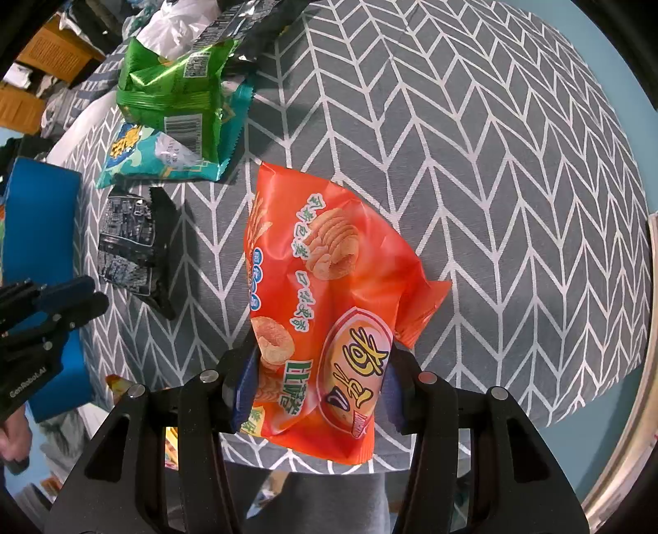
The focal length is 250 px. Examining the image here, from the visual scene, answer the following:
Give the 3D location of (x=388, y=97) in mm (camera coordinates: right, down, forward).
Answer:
(57, -136, 168)

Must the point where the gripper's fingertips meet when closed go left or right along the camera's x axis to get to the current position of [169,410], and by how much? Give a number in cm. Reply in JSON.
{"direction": "left", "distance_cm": 5.0}

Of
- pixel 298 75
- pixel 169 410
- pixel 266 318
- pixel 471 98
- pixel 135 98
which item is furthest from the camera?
pixel 298 75

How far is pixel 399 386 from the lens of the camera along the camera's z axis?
7.3 centimetres

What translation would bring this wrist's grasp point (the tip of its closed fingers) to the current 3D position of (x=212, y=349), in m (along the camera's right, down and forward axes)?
(-0.093, 0.037, 0.070)

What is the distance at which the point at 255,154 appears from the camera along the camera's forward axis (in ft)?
0.629

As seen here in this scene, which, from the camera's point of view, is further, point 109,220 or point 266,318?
point 109,220

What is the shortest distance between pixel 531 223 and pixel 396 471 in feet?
0.773

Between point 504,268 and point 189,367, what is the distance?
282 mm

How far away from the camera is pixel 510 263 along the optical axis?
0.486ft

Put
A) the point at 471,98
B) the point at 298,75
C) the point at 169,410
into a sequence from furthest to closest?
the point at 298,75 → the point at 471,98 → the point at 169,410

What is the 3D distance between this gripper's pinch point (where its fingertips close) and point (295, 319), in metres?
0.044

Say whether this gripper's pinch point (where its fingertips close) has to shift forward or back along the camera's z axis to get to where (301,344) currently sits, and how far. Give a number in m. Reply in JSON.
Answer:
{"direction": "back", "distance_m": 0.038}

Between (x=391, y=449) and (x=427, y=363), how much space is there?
0.084m

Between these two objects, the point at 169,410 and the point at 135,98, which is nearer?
the point at 169,410

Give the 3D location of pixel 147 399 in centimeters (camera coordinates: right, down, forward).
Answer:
(-5.6, 4.4, 6.0)

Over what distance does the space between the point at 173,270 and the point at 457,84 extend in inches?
12.13

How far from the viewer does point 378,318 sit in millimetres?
88

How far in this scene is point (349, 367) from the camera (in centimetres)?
9.1

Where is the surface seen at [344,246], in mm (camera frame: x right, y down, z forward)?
(9, -6, 87)

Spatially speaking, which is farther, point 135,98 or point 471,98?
point 471,98

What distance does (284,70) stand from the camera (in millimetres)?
188

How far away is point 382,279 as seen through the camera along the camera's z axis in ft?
0.294

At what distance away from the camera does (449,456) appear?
4.2 centimetres

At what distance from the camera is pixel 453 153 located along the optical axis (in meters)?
0.158

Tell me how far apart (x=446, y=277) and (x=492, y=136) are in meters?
0.125

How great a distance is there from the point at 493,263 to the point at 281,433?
17.3cm
